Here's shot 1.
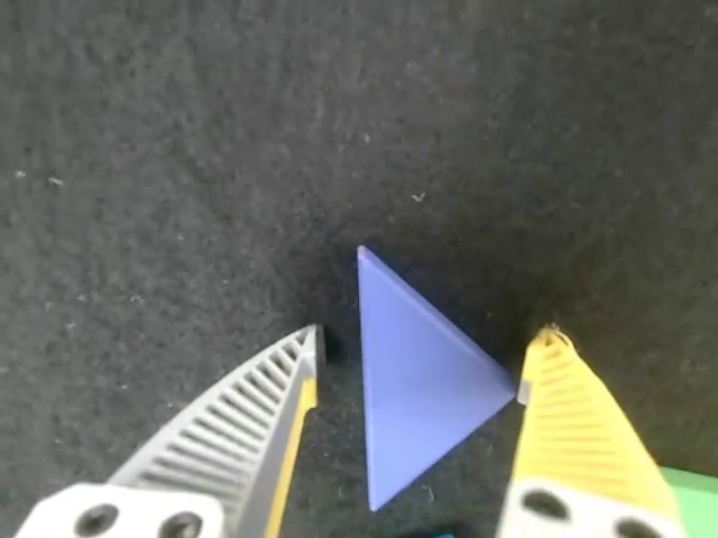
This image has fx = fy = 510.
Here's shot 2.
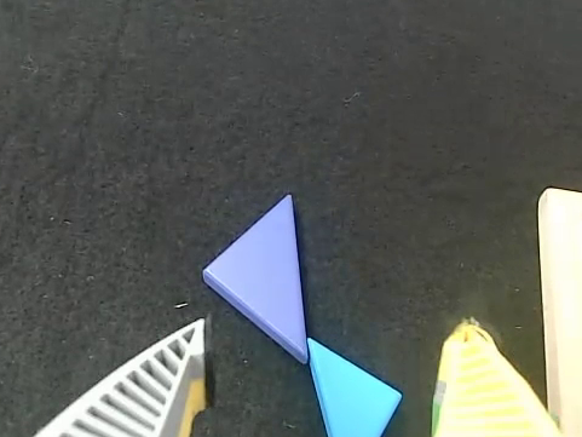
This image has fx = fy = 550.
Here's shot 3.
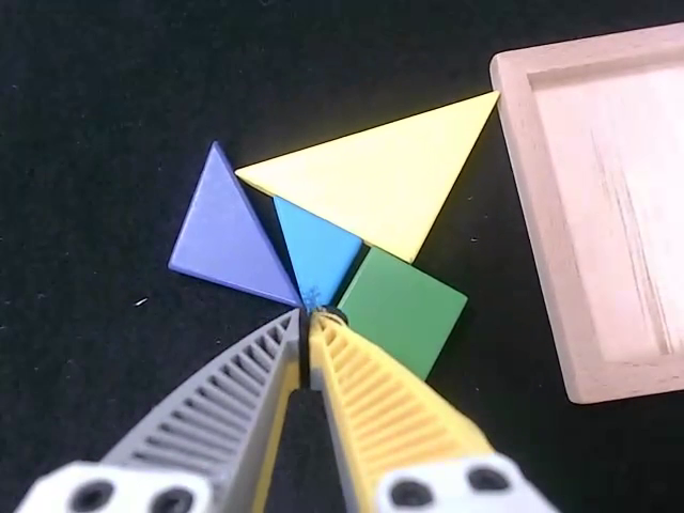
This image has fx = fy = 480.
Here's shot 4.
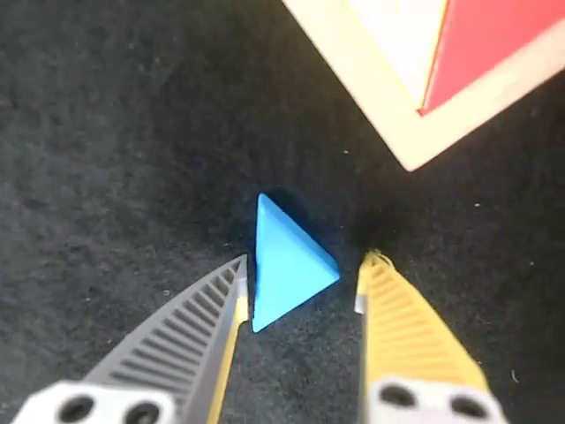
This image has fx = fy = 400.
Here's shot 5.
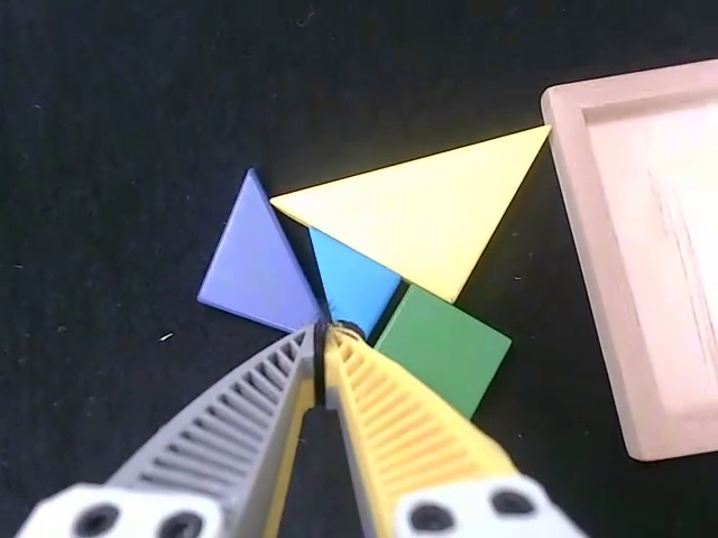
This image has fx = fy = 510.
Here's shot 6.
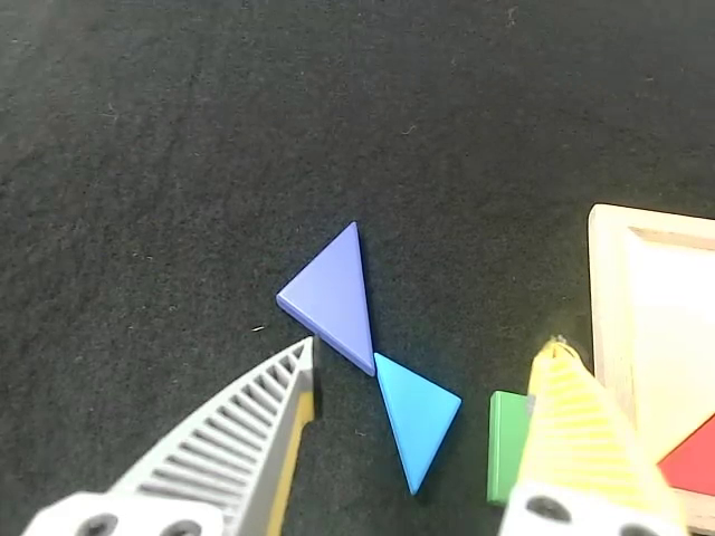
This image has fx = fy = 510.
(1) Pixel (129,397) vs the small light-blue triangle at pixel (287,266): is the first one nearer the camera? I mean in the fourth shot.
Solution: yes
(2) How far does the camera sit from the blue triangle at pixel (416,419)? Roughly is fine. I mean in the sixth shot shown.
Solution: The blue triangle at pixel (416,419) sits about 172 millimeters away.
